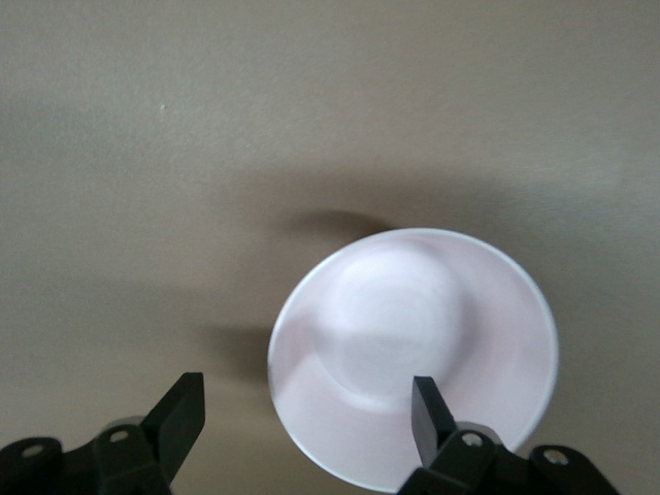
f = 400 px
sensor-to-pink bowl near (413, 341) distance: 8 inches
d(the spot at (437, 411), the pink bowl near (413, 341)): 3 inches
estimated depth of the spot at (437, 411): 5 inches
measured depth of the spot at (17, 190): 8 inches
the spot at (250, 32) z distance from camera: 7 inches
